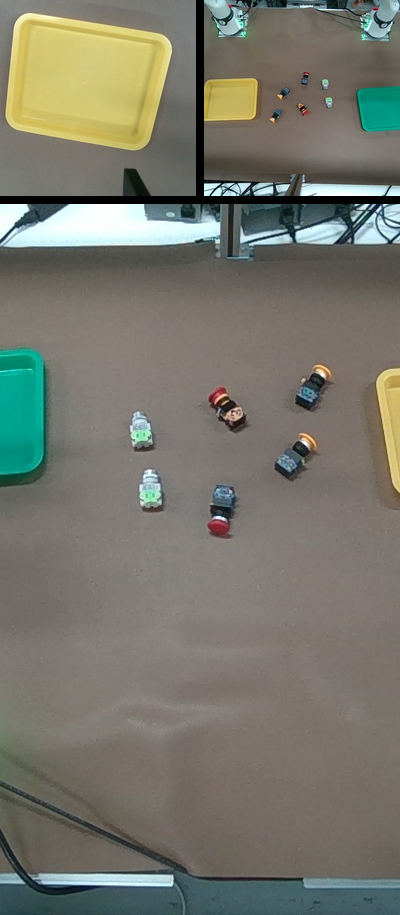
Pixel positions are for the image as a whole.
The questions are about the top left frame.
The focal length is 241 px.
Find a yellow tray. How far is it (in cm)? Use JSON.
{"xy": [88, 82], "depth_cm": 55.0}
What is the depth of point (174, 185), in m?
0.590
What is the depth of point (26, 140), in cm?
59.4
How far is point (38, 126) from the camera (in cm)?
56.3
